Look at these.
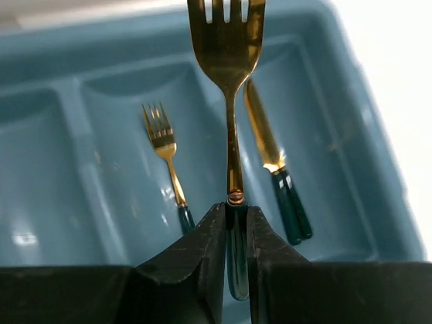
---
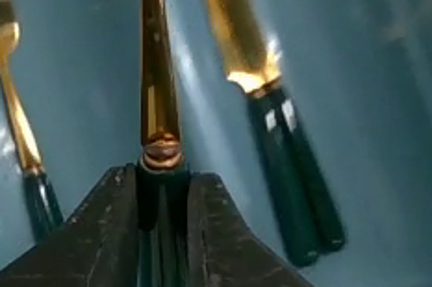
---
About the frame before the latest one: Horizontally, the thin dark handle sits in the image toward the right.
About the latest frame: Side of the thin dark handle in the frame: right.
